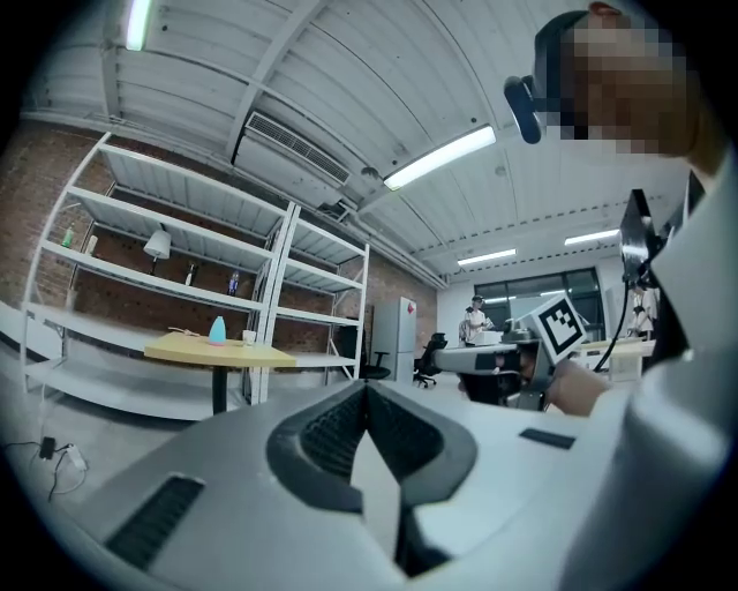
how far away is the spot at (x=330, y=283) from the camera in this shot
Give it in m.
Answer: 1.95
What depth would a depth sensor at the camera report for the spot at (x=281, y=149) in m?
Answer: 1.43
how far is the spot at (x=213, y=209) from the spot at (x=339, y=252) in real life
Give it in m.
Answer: 1.44
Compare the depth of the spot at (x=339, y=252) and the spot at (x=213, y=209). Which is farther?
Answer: spot at (x=339, y=252)
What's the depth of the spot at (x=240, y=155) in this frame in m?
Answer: 1.33
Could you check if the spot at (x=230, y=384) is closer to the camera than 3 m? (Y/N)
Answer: Y.
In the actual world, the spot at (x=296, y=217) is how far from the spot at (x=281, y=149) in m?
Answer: 0.88
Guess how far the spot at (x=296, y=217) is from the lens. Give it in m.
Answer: 1.48
